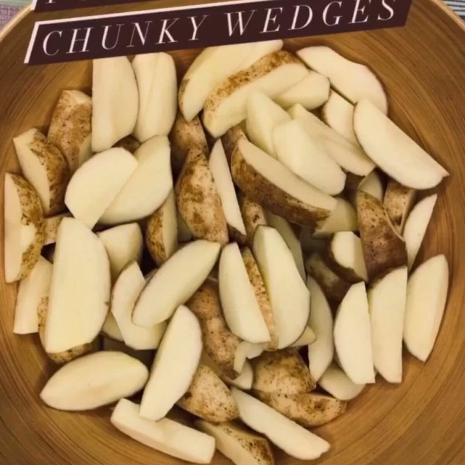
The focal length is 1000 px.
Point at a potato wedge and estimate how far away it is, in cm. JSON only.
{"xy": [22, 228], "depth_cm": 69.3}
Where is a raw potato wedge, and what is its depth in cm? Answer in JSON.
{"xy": [76, 289], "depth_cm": 70.8}
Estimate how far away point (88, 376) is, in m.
0.711
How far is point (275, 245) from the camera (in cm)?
71.5
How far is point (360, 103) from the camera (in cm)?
72.3
